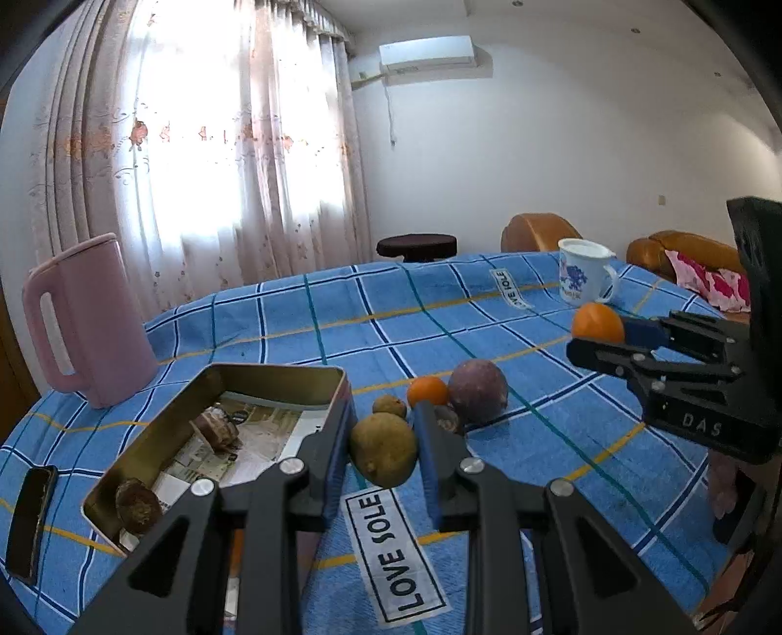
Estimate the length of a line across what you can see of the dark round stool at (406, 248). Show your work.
Actual size: about 58.5 cm
Endpoints: (376, 248), (456, 248)
Apparent size = 456 - 376 = 80 px
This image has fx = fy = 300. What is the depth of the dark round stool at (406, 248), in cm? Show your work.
Distance from the camera = focal length * actual size / apparent size = 300 * 58.5 / 80 = 219.4 cm
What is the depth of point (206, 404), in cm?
24.9
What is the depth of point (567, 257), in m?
0.399
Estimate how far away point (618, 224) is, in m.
1.939
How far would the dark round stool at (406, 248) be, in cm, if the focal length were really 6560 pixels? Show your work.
Distance from the camera = focal length * actual size / apparent size = 6560 * 58.5 / 80 = 4797.0 cm
